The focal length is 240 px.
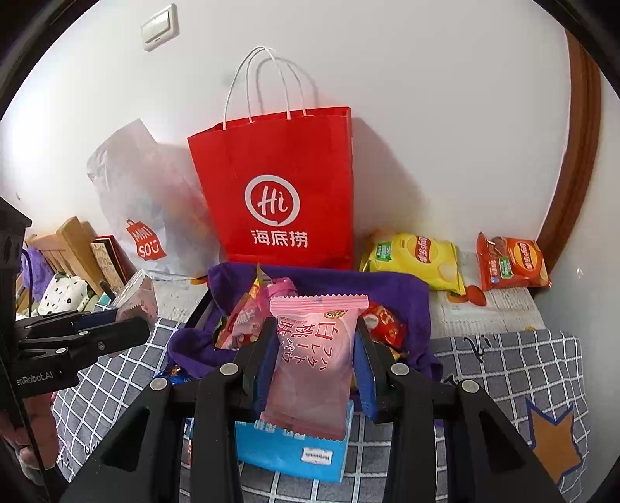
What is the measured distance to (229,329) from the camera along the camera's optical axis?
262 millimetres

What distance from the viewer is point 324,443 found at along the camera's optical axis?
0.167m

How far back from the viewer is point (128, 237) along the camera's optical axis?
1.243ft

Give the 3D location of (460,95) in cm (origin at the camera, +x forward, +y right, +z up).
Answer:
(25.3, 22.8, 26.5)

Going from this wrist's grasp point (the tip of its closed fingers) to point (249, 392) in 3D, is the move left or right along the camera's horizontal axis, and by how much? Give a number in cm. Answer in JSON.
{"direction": "left", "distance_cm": 2.4}

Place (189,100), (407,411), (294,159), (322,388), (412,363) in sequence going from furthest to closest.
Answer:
(189,100) → (294,159) → (412,363) → (322,388) → (407,411)

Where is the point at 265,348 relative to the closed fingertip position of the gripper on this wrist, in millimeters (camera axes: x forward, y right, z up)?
(-37, -22, 2)

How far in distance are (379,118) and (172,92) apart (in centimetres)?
37.9

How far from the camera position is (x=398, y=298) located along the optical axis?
339 millimetres

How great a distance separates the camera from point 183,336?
11.46 inches

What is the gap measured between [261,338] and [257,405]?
0.034 m

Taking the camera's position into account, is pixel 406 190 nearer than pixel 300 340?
No

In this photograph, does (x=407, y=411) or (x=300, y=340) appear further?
(x=300, y=340)

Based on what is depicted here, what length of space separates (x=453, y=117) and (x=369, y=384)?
40.0 cm

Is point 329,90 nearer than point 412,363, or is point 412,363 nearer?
point 412,363

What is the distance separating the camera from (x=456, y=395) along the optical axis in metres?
0.064

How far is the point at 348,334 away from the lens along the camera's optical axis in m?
0.106

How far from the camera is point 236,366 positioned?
7.9 cm

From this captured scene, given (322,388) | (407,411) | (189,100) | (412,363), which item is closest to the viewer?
(407,411)

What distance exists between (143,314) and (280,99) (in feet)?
1.160

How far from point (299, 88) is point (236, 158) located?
153mm

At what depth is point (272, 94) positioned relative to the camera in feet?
1.001

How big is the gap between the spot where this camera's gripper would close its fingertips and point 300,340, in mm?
24

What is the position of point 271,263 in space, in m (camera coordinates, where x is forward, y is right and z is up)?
(0.408, -0.078, 0.000)

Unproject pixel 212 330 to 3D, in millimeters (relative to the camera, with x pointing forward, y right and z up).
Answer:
(324, -156, -100)

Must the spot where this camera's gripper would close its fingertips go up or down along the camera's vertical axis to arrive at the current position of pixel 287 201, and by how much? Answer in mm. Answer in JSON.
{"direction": "up", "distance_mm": 124}

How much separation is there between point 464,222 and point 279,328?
44.4 centimetres
